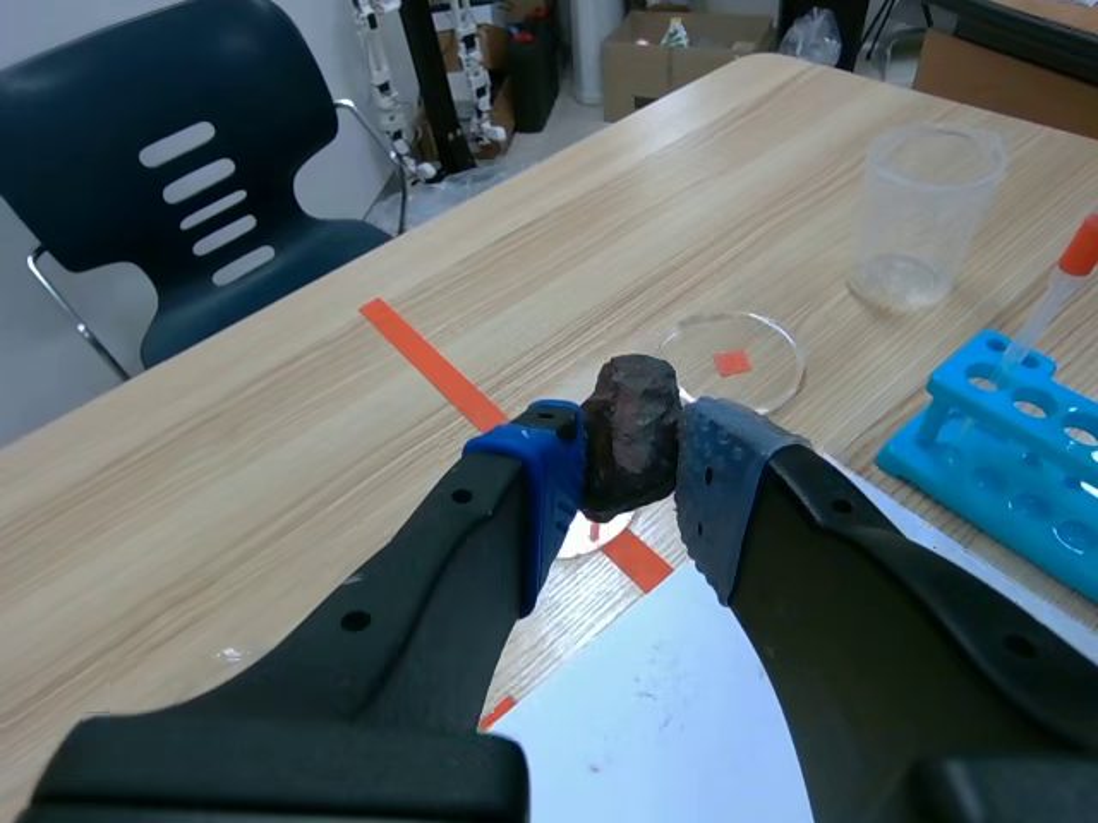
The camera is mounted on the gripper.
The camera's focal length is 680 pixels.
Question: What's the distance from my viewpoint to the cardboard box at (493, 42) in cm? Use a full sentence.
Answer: The camera is separated from the cardboard box at (493, 42) by 178.0 centimetres.

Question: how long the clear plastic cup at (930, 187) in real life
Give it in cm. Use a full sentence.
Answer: Tip to tip, the clear plastic cup at (930, 187) measures about 11.1 centimetres.

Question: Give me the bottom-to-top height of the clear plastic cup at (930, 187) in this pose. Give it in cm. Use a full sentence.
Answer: The clear plastic cup at (930, 187) rises 9.2 centimetres from the tabletop.

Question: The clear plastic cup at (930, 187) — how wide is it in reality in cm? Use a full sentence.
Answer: The real-world width of the clear plastic cup at (930, 187) is close to 6.5 centimetres.

